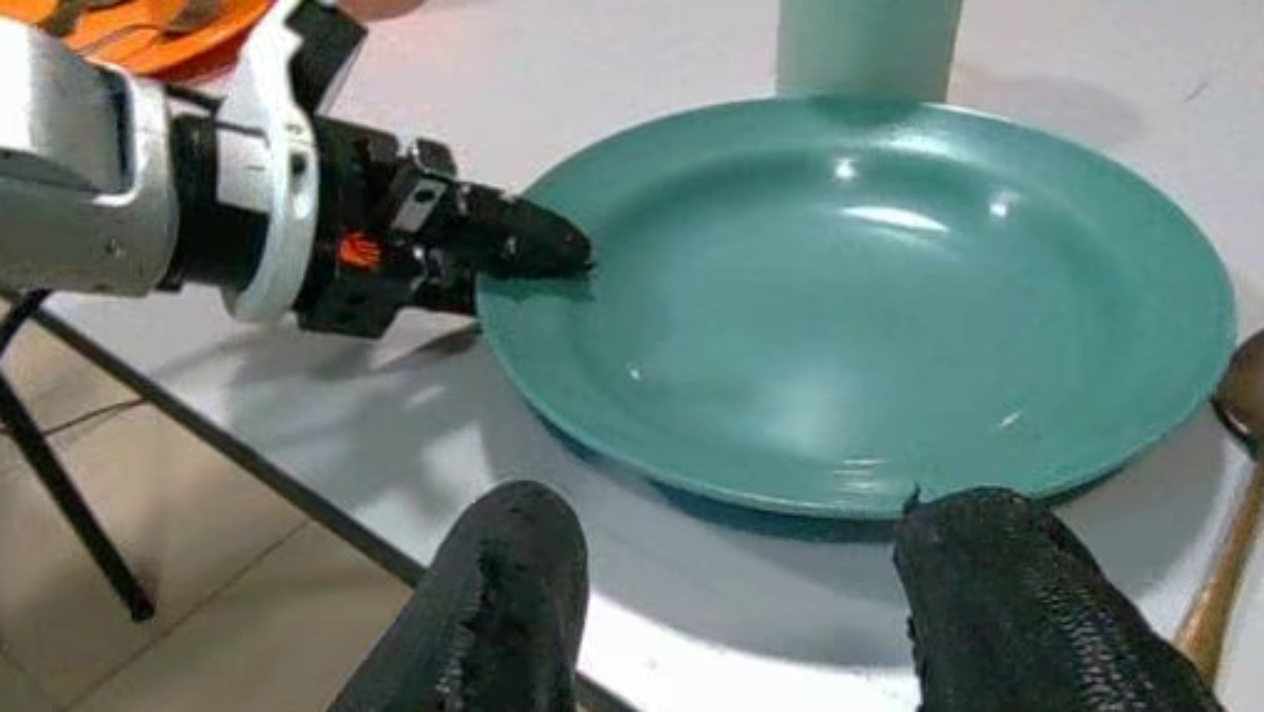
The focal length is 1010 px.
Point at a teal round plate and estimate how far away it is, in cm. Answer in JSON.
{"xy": [849, 302], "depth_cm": 35.1}
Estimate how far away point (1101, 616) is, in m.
0.070
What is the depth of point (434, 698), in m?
0.065
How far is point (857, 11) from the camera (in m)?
0.383
